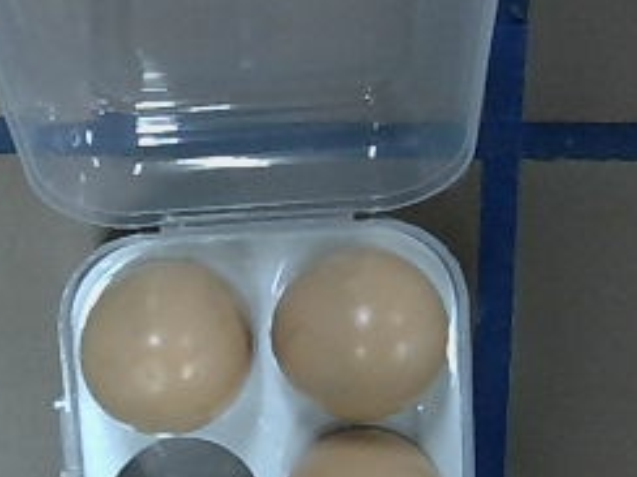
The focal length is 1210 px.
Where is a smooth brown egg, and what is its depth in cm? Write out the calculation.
Pixel: (364, 319)
Edges: (302, 393), (422, 273)
Size in pixels = sqrt((422 - 302)^2 + (393 - 273)^2) = 170 px
Real size: about 3.9 cm
Distance from the camera = focal length * real size / size in pixels = 1210 * 3.9 / 170 = 27.8 cm
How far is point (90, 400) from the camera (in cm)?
30.3
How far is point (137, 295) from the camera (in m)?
0.278
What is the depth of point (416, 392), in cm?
28.3
